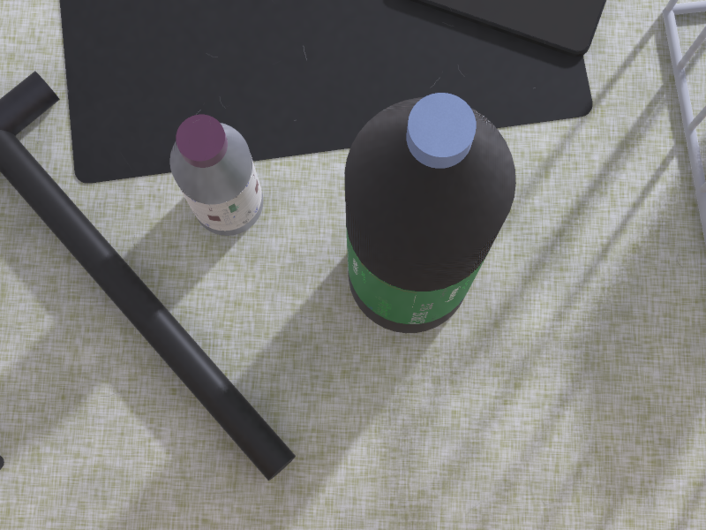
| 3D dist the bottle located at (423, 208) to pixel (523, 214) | 29 centimetres. |
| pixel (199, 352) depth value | 74 centimetres. |
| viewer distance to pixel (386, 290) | 63 centimetres. |
